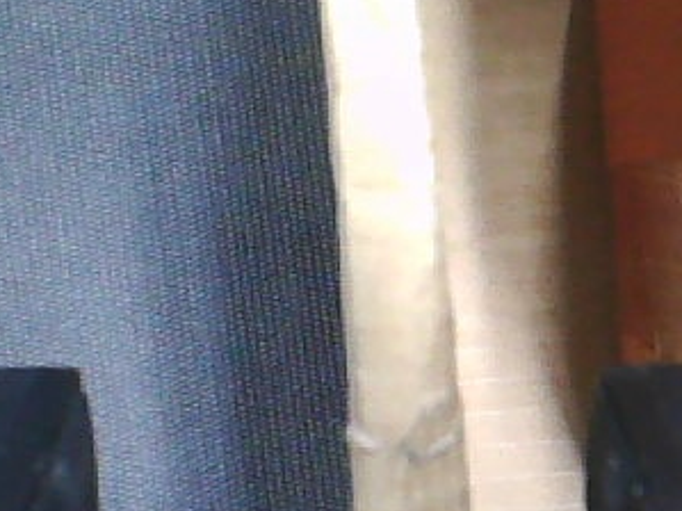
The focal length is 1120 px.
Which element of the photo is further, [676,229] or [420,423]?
[676,229]

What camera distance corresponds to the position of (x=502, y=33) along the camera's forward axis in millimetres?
286

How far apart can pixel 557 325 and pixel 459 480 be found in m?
0.19

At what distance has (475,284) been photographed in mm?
290

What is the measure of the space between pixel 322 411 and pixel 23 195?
0.09 meters

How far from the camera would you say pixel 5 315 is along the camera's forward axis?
28.9 centimetres

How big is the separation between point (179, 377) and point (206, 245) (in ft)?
0.11

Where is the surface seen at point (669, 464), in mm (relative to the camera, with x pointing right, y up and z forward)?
(26, -16, 94)

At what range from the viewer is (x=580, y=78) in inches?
11.26

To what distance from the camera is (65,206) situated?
0.940 feet

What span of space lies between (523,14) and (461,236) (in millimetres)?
59

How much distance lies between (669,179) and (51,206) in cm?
15.1

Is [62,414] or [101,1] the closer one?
[62,414]

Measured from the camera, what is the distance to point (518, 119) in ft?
0.94

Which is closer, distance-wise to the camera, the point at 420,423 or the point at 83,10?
the point at 420,423

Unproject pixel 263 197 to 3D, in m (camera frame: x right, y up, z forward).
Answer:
(-0.020, 0.015, 0.285)

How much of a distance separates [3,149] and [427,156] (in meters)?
0.20

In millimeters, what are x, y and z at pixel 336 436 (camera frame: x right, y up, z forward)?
(-1, -44, 287)

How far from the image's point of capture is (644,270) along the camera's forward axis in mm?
262

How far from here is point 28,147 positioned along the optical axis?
0.29 meters

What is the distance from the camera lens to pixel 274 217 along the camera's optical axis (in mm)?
285
